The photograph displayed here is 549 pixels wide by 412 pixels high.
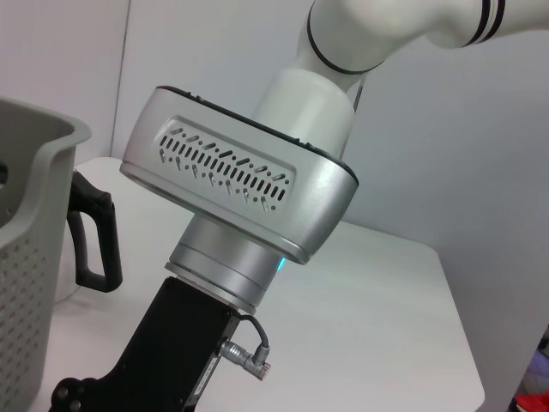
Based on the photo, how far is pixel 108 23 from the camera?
2.591 feet

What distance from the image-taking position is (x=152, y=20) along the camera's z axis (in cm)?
83.6

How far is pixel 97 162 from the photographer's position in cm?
84.4

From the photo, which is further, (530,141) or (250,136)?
(530,141)

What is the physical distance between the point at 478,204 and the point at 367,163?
7.00 inches

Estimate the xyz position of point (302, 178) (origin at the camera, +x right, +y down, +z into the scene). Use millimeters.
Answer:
(16, -15, 249)

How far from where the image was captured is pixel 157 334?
0.269 metres

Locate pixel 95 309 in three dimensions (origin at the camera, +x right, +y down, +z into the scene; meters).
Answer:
(-0.156, 0.091, 0.476)

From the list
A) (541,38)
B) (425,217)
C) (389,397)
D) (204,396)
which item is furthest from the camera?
(425,217)

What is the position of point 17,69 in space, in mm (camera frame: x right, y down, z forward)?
(-294, -165, 619)

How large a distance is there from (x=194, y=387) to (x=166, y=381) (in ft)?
0.047

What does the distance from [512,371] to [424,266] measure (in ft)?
0.882

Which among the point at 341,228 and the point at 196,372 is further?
the point at 341,228

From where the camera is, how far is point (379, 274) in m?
0.697

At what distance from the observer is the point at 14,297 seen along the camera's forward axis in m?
0.283

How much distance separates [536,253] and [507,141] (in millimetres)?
179

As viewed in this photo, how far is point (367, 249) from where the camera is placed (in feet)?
2.526

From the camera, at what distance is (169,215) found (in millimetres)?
717

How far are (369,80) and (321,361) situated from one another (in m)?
0.468

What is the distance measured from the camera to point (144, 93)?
87.3cm

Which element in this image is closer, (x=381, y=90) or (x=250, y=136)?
(x=250, y=136)

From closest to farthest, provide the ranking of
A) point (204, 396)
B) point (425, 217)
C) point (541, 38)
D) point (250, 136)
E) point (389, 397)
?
point (250, 136) < point (204, 396) < point (389, 397) < point (541, 38) < point (425, 217)

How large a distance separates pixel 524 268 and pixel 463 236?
0.101 m
